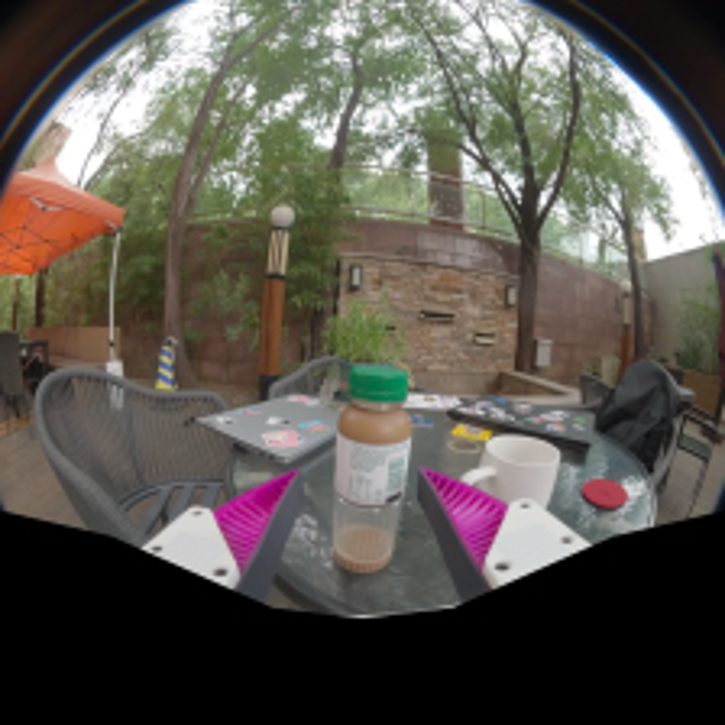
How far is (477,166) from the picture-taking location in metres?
3.322

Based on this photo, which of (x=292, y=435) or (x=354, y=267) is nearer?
(x=292, y=435)

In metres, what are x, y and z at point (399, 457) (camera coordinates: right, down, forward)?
(0.026, 0.067, 0.188)

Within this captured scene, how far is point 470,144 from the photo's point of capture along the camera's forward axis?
10.189ft

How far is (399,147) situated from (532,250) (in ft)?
8.147

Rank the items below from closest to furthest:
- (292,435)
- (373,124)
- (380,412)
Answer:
(380,412) → (292,435) → (373,124)

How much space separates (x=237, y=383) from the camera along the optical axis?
3.447 metres

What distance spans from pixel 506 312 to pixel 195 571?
4358mm

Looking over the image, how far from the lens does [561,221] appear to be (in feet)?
11.995

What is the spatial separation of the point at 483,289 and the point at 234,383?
366.0 cm

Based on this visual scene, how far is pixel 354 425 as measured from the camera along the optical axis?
18.8 cm

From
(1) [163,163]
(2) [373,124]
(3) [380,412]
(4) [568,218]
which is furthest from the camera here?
(4) [568,218]

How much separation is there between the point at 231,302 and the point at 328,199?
1.550 metres

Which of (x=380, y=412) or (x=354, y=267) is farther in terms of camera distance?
(x=354, y=267)

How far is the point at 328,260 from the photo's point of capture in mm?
2954

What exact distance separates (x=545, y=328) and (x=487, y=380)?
4.636 feet

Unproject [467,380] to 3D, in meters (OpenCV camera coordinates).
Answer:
(1.493, 0.272, 3.841)

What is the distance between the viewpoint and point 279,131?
2549mm

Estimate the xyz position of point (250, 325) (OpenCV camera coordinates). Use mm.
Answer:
(-1108, -356, 2645)

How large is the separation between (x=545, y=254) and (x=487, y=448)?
192.73 inches

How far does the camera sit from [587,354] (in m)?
4.084

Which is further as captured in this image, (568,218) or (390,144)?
(568,218)

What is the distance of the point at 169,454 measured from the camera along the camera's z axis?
0.716 m
